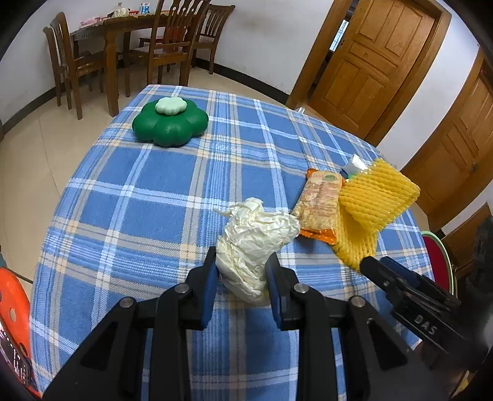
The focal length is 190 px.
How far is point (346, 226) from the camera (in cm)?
18.2
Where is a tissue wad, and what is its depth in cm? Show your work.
Pixel: (255, 233)
Endpoints: (229, 289), (263, 209)
Size in pixels = sqrt((263 - 229)^2 + (289 - 209)^2) = 87 px
Real size ≈ 5.1 cm
Distance = focal length * real size / size in pixels = 190 * 5.1 / 87 = 11.1 cm
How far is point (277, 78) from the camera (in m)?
1.593
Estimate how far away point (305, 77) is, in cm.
143.8
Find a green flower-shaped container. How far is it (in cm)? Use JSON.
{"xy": [165, 130], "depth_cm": 18.2}
